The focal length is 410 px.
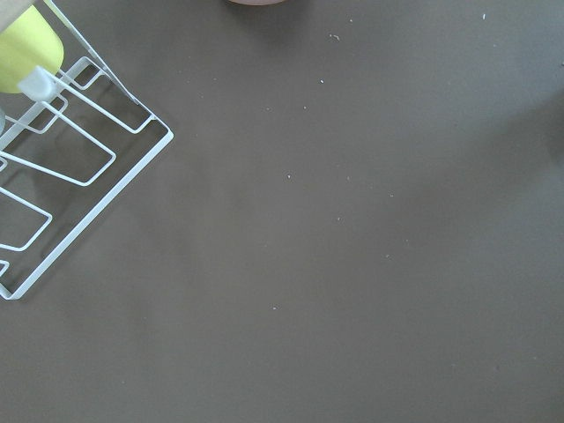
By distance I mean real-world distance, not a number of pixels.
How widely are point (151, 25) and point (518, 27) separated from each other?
0.407 meters

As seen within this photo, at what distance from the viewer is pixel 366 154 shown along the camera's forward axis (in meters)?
0.425

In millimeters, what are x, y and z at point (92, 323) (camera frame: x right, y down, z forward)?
(-184, 107, 399)

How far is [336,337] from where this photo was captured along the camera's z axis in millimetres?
391

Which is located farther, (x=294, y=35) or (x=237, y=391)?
(x=294, y=35)

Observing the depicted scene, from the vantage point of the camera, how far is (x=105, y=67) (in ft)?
1.280

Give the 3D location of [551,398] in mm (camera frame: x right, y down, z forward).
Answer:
(249, 172, 377)

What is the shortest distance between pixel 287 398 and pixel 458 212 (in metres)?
0.246

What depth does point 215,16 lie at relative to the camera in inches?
18.05

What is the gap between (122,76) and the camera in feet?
1.468

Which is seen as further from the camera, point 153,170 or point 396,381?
point 153,170

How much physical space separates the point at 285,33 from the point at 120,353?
1.230 ft

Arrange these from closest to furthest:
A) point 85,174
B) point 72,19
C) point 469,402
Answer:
1. point 469,402
2. point 85,174
3. point 72,19

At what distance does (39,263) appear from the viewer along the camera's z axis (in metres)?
0.411

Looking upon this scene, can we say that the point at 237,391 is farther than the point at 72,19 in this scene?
No

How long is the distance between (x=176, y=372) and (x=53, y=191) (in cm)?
22.4

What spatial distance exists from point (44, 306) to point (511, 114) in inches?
20.26

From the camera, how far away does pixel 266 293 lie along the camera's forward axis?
0.401 meters

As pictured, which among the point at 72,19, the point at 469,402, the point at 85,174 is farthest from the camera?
the point at 72,19

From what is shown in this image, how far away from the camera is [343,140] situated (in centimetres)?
42.8

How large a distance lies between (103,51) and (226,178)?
0.664ft

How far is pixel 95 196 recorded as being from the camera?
1.386 ft

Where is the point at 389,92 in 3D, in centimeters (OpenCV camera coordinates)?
(11.5, -12.9, 43.7)
